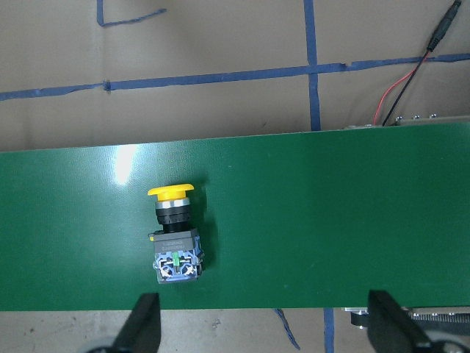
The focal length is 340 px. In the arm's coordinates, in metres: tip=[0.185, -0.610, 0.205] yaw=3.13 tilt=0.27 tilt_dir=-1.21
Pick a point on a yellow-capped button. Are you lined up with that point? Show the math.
Yellow-capped button: pixel (170, 193)
Spot straight below the gripper: (267, 265)
Offset right in the image: about -0.077 m
Offset up in the image: about 0.062 m
Image right, in the arm's axes = (cos(yaw), sin(yaw)) = (cos(3.13), sin(3.13)) = (-1.000, 0.012)
Image up, in the arm's axes = (-sin(yaw), cos(yaw)) = (-0.012, -1.000)
Move = offset right * image right + offset up * image up = -0.077 * (-1.000, 0.012) + 0.062 * (-0.012, -1.000) = (0.076, -0.063) m
New position = tip + move = (0.185, -0.610) + (0.076, -0.063) = (0.261, -0.673) m
Length of the move = sqrt(0.076^2 + (-0.063)^2) = 0.099 m
Lined up (within 0.02 m)? 0.099 >= 0.02, so no
